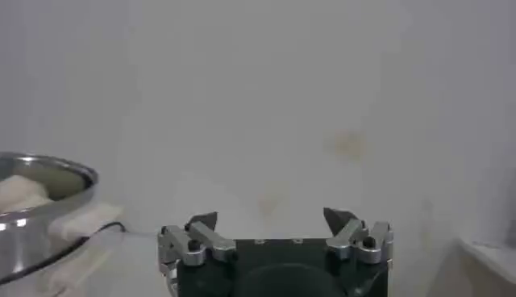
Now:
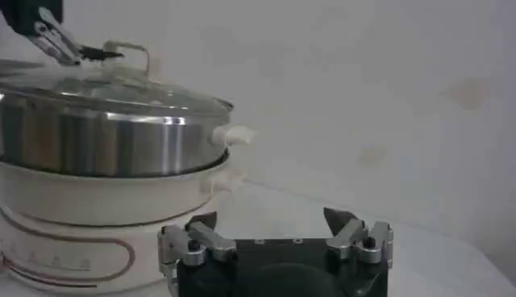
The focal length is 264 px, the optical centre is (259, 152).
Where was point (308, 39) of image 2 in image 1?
[204, 96]
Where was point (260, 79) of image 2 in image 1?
[159, 134]
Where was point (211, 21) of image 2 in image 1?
[107, 75]
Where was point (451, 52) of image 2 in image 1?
[330, 110]
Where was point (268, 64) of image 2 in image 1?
[166, 119]
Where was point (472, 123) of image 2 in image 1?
[354, 173]
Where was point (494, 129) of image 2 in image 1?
[372, 178]
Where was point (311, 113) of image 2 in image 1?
[212, 166]
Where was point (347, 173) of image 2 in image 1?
[251, 224]
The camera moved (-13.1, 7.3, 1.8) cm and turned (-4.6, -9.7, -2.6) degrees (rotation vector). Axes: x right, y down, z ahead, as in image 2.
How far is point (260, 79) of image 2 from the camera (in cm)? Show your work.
In image 1: (159, 134)
Lens distortion: small
Corrected for the turn = (159, 134) rotated by (4.6, 9.7, 2.6) degrees = (208, 110)
Shift in x = 208 − 260 = -52 px
Pixels from centre = 208 − 259 = -51 px
Depth = (focal length × move right − pixels from centre × move ahead) ÷ shift = (264 × (-13.1) − (-51) × 1.8) ÷ (-52) = (-3458.4 − (-91.8)) ÷ (-52) = -3366.6 ÷ (-52) = 64.7 cm
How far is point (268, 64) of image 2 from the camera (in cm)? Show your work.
In image 1: (166, 119)
Lens distortion: small
Corrected for the turn = (166, 119) rotated by (4.6, 9.7, 2.6) degrees = (215, 96)
Shift in x = 215 − 268 = -53 px
Pixels from centre = 215 − 259 = -44 px
Depth = (focal length × move right − pixels from centre × move ahead) ÷ shift = (264 × (-13.1) − (-44) × 1.8) ÷ (-53) = (-3458.4 − (-79.2)) ÷ (-53) = -3379.2 ÷ (-53) = 63.8 cm
